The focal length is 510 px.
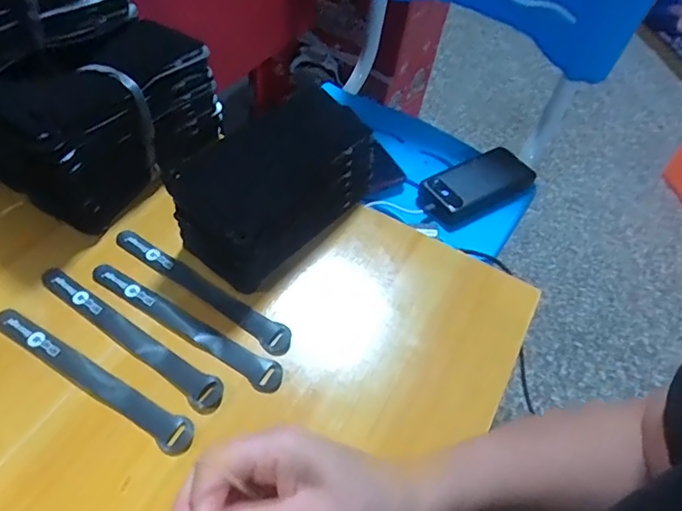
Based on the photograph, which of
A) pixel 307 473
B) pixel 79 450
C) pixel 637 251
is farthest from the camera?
pixel 637 251

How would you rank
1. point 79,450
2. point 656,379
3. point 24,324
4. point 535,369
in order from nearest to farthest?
point 79,450 → point 24,324 → point 535,369 → point 656,379

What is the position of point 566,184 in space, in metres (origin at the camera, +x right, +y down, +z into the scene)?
(0.786, -0.249, 1.785)

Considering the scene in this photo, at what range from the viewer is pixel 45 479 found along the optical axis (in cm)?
35.7

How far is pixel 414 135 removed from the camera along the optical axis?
82.1 centimetres

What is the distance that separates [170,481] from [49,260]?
0.25 meters

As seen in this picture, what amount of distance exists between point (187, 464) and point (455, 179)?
1.683 feet

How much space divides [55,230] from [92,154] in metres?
0.10

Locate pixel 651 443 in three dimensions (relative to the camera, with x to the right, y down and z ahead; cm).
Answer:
(19.3, 11.7, 31.9)

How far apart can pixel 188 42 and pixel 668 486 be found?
0.63 metres

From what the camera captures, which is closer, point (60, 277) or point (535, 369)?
point (60, 277)

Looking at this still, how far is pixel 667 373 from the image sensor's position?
4.181 ft

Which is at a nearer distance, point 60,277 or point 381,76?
point 60,277

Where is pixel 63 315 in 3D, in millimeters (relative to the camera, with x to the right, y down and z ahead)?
(-244, 53, 441)

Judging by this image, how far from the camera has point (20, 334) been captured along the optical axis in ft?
1.40

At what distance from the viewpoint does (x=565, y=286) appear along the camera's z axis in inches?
52.94

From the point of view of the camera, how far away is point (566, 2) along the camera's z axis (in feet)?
2.82

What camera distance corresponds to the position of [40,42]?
1.561 feet

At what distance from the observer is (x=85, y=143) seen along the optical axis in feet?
1.49

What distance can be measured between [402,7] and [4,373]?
3.022 ft

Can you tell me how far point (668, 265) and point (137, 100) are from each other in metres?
1.70

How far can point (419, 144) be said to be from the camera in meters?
0.82

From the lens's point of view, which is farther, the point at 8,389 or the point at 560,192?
the point at 560,192
